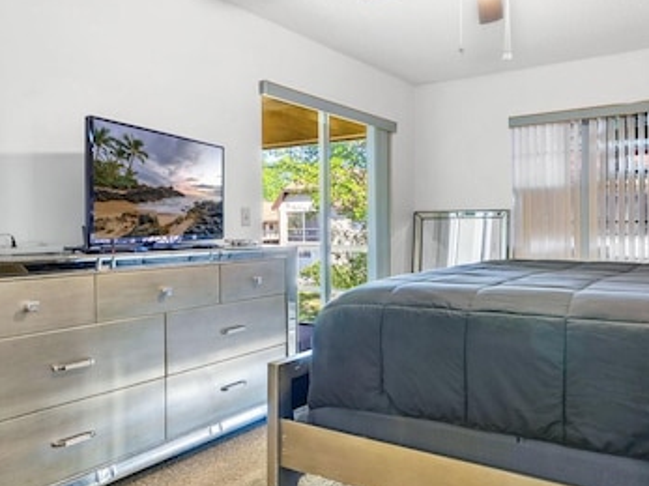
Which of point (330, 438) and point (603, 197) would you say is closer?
point (330, 438)

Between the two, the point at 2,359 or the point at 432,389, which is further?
the point at 2,359

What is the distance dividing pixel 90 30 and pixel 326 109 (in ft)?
5.52

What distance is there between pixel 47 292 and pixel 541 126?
3.64 meters

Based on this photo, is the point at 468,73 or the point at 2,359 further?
the point at 468,73

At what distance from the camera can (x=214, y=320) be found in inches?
104

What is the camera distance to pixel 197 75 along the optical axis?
3.20 m

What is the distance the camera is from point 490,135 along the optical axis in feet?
14.8

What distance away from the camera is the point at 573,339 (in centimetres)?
140

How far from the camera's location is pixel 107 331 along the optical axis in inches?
89.3

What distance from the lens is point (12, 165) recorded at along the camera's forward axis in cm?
253

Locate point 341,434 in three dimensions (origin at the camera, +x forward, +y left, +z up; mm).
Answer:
(1871, -73, -662)

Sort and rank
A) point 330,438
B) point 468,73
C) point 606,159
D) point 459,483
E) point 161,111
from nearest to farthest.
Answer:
point 459,483, point 330,438, point 161,111, point 606,159, point 468,73

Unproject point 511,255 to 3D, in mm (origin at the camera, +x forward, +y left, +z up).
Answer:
(4332, -1602, -103)

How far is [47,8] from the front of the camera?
8.59 feet

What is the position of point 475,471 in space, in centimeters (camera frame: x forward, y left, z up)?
(156, -46, -69)

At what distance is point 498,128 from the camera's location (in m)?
4.45

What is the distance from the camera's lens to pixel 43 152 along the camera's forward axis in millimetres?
2616

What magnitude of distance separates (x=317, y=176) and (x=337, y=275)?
84 cm

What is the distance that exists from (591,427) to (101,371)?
180 cm

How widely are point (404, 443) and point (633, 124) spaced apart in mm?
3256

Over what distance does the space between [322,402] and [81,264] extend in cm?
105

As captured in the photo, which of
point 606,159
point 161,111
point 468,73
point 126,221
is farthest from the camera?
point 468,73
